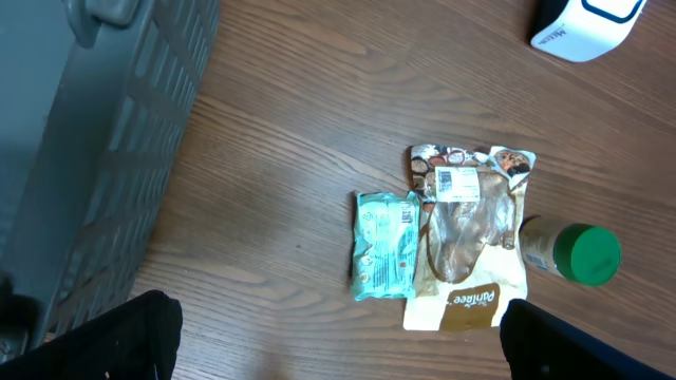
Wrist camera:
(1) If this image were spun half a turn, would the gripper appear right of the jar?
Solution: Yes
(2) Someone faces the lens and wants the jar. Starting from the pale green packet located at <388, 212>, which way should they reach, their left or right?
Solution: Left
(3) With the picture turned half a revolution, where would the gripper lie relative to the pale green packet located at <388, 212>, right or left?
Solution: Right
